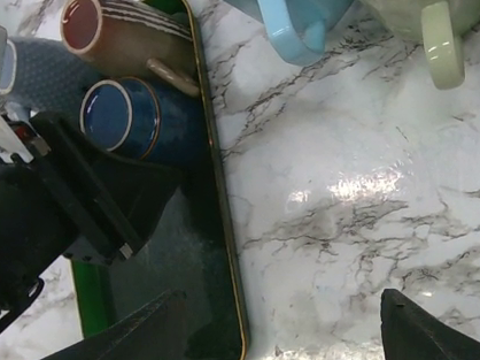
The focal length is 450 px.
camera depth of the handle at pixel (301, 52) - 25 centimetres
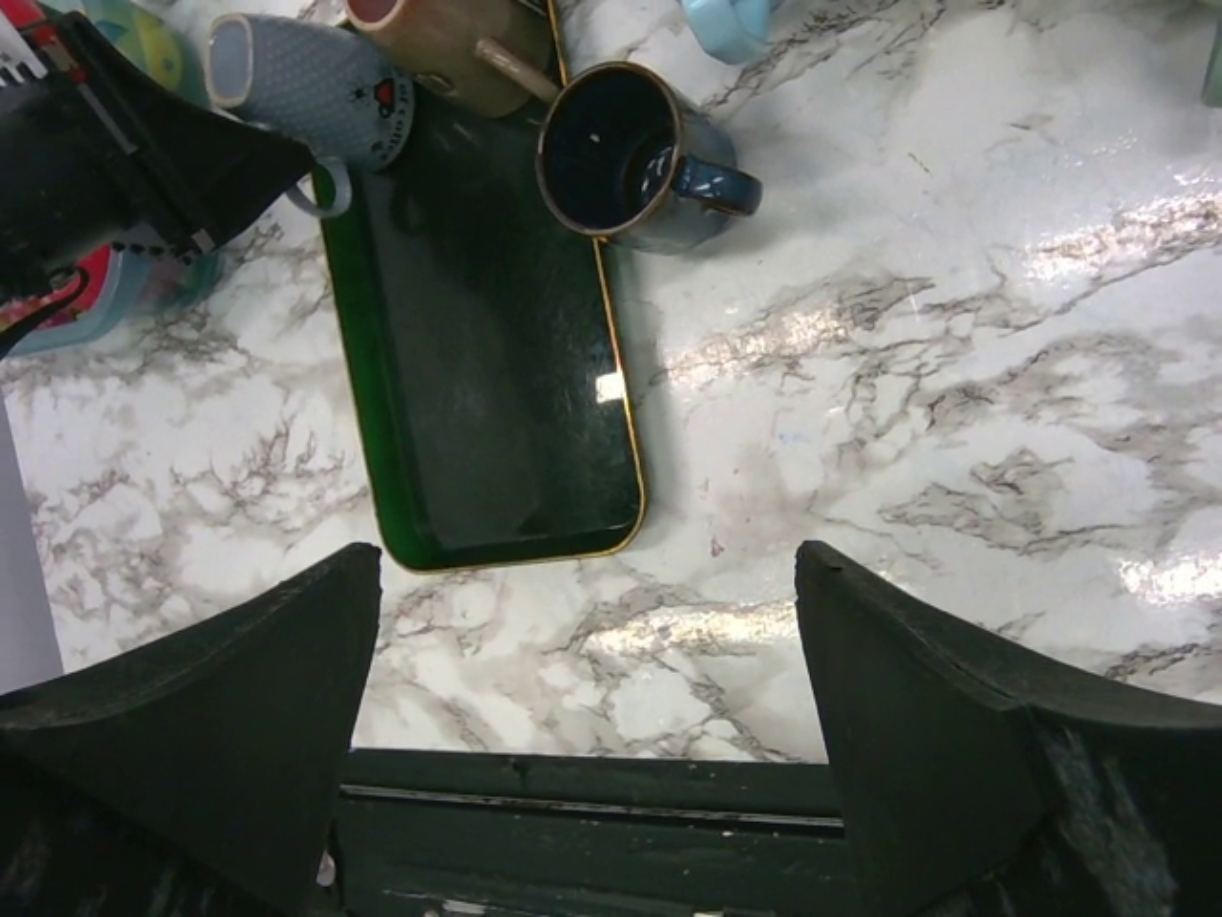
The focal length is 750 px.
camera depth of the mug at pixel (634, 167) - 34 centimetres
